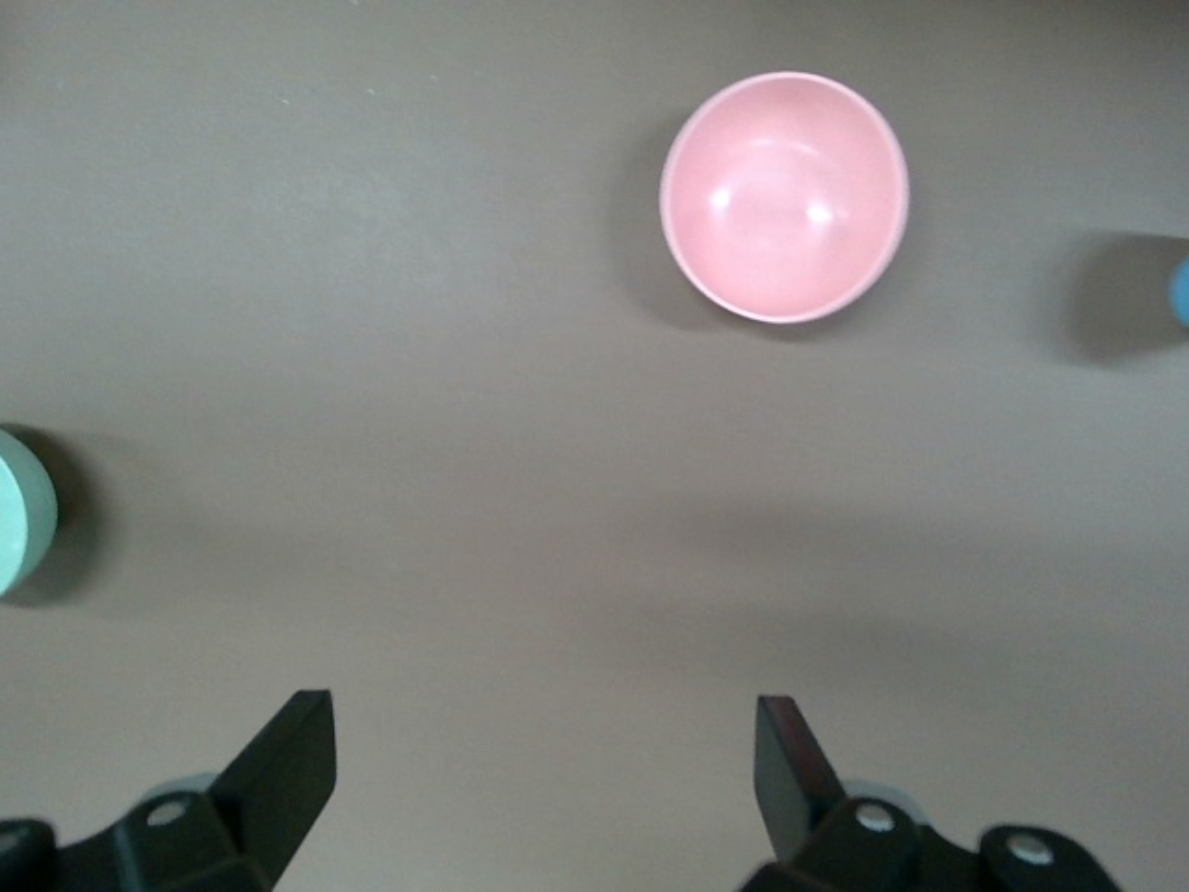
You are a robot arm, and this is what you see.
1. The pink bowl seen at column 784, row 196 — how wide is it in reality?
Around 13.9 cm
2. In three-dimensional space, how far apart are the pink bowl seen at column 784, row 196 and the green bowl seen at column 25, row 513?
Around 52.6 cm
